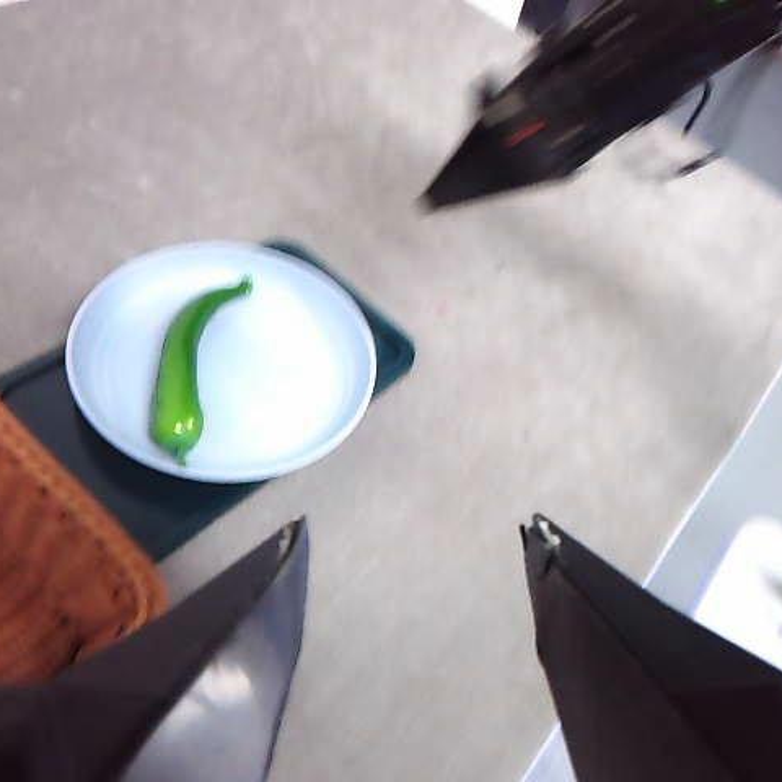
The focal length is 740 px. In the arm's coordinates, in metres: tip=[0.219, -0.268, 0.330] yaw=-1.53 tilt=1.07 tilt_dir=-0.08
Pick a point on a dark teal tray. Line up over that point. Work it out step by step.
Dark teal tray: at (163, 509)
Spot straight below the gripper: below the picture
Error right in the picture ≈ -0.093 m
Error up in the picture ≈ 0.175 m
Picture right, in the arm's axes = (cos(yaw), sin(yaw)) = (cos(-1.53), sin(-1.53)) = (0.041, -0.999)
Picture up, in the arm's axes = (-sin(yaw), cos(yaw)) = (0.999, 0.041)
Move = error right · picture right + error up · picture up = -0.093 · (0.041, -0.999) + 0.175 · (0.999, 0.041) = (0.171, 0.100) m
Goal = tip + move = (0.219, -0.268) + (0.171, 0.100) = (0.390, -0.168) m
Length of the move = √(0.171² + 0.100²) = 0.198 m
Lined up before moving (within 0.02 m)? 0.198 ≥ 0.02, so no
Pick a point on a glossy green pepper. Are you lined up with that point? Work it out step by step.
Glossy green pepper: at (176, 419)
Spot straight below the gripper: below the picture
Error right in the picture ≈ -0.095 m
Error up in the picture ≈ 0.223 m
Picture right, in the arm's axes = (cos(yaw), sin(yaw)) = (cos(-1.53), sin(-1.53)) = (0.041, -0.999)
Picture up, in the arm's axes = (-sin(yaw), cos(yaw)) = (0.999, 0.041)
Move = error right · picture right + error up · picture up = -0.095 · (0.041, -0.999) + 0.223 · (0.999, 0.041) = (0.219, 0.104) m
Goal = tip + move = (0.219, -0.268) + (0.219, 0.104) = (0.438, -0.164) m
Length of the move = √(0.219² + 0.104²) = 0.242 m
Lined up (within 0.02 m)? 0.242 ≥ 0.02, so no
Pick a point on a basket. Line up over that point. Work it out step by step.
Basket: at (13, 577)
Spot straight below the gripper: below the picture
Error right in the picture ≈ -0.160 m
Error up in the picture ≈ 0.121 m
Picture right, in the arm's axes = (cos(yaw), sin(yaw)) = (cos(-1.53), sin(-1.53)) = (0.041, -0.999)
Picture up, in the arm's axes = (-sin(yaw), cos(yaw)) = (0.999, 0.041)
Move = error right · picture right + error up · picture up = -0.160 · (0.041, -0.999) + 0.121 · (0.999, 0.041) = (0.114, 0.165) m
Goal = tip + move = (0.219, -0.268) + (0.114, 0.165) = (0.333, -0.103) m
Length of the move = √(0.114² + 0.165²) = 0.201 m
Lined up before moving (within 0.02 m)? 0.201 ≥ 0.02, so no
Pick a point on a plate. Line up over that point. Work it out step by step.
Plate: at (285, 354)
Spot straight below the gripper: below the picture
Error right in the picture ≈ -0.035 m
Error up in the picture ≈ 0.314 m
Picture right, in the arm's axes = (cos(yaw), sin(yaw)) = (cos(-1.53), sin(-1.53)) = (0.041, -0.999)
Picture up, in the arm's axes = (-sin(yaw), cos(yaw)) = (0.999, 0.041)
Move = error right · picture right + error up · picture up = -0.035 · (0.041, -0.999) + 0.314 · (0.999, 0.041) = (0.312, 0.048) m
Goal = tip + move = (0.219, -0.268) + (0.312, 0.048) = (0.531, -0.220) m
Length of the move = √(0.312² + 0.048²) = 0.316 m
Lined up before moving (within 0.02 m)? 0.316 ≥ 0.02, so no
